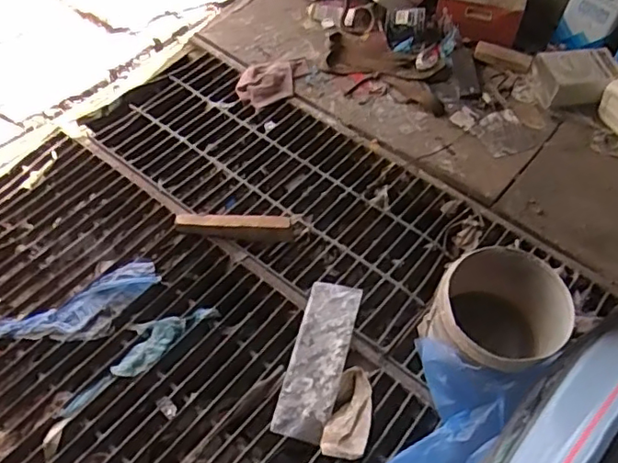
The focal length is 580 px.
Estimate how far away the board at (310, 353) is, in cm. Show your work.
Edges: (341, 285), (294, 439)
Physical span ~ 37.7 cm
Span in pixels = sqrt((341 - 294)**2 + (439 - 285)**2) = 161 px
Distance from the camera = focal length * physical span / span in pixels = 580 * 37.7 / 161 = 135.8 cm
